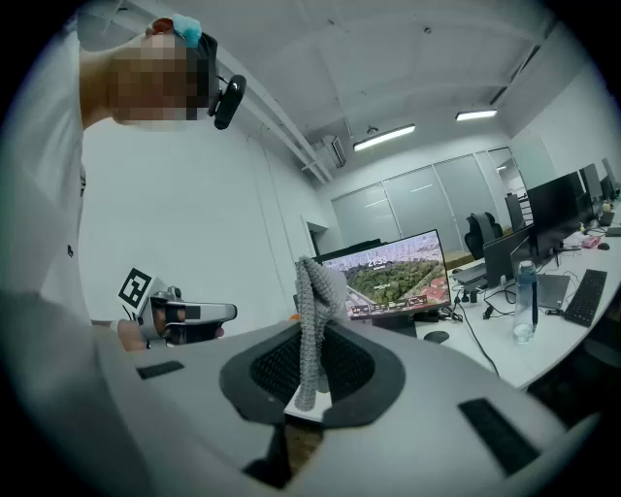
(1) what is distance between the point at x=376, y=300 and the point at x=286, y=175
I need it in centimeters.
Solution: ~213.1 cm.
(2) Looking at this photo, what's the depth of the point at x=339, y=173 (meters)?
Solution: ~3.121 m.
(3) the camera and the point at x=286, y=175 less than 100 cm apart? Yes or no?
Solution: No.
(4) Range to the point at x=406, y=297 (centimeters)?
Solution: ~54.9 cm.
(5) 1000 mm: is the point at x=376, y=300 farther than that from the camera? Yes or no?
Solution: No.
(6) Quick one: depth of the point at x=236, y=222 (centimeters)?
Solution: ~104.0 cm.
